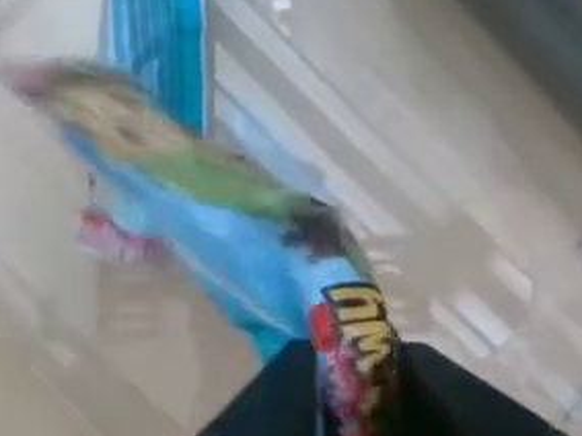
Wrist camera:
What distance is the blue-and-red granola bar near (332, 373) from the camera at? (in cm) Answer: around 9.6 cm
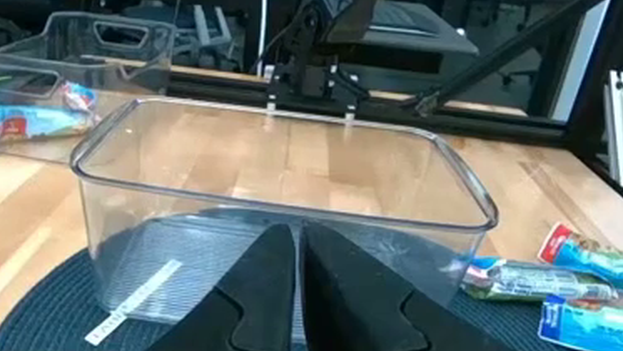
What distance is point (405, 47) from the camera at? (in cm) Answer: around 91.5 cm
